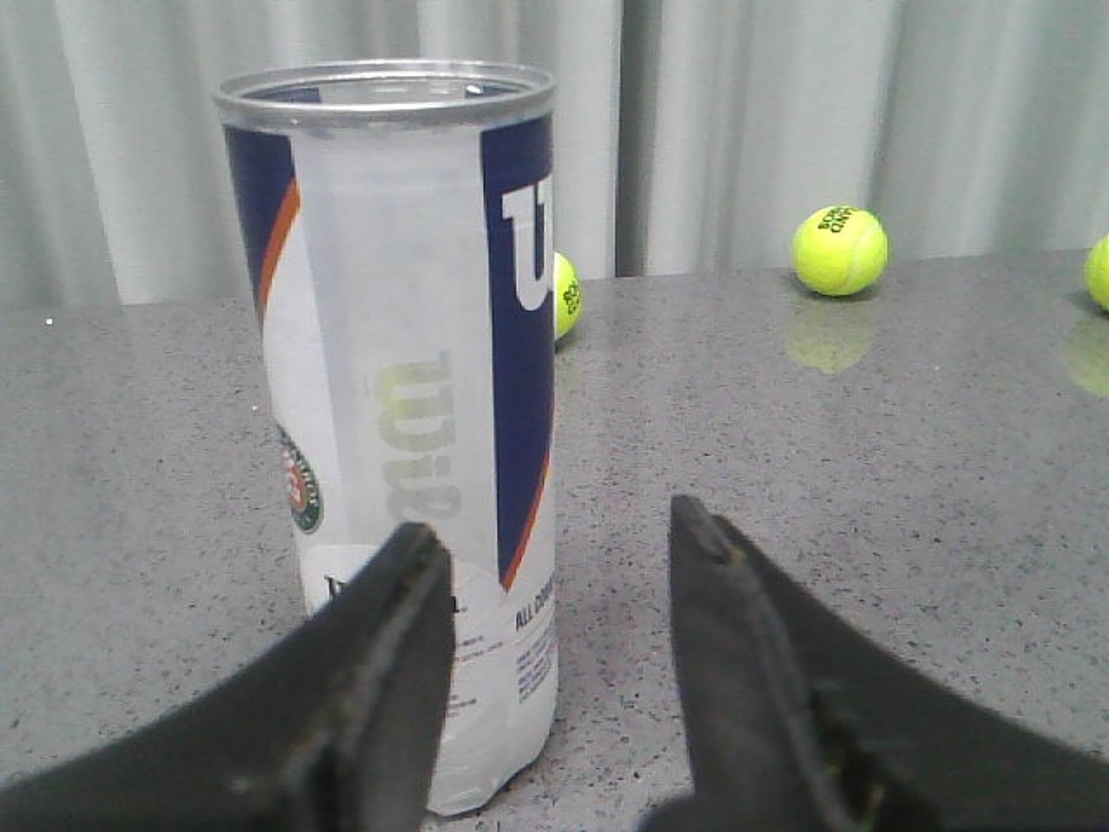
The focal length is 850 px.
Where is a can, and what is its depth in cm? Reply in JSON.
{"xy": [390, 177], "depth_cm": 16.9}
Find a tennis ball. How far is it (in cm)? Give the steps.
Location: (841, 247)
Endpoints: (841, 207), (841, 295)
Apparent size = 295 − 207 = 88 px
True size ≈ 6.3 cm
Depth = focal length × true size / apparent size = 850 × 6.3 / 88 = 60.9 cm
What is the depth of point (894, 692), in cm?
7.3
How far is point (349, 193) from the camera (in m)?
0.171
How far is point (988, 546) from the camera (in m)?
0.373
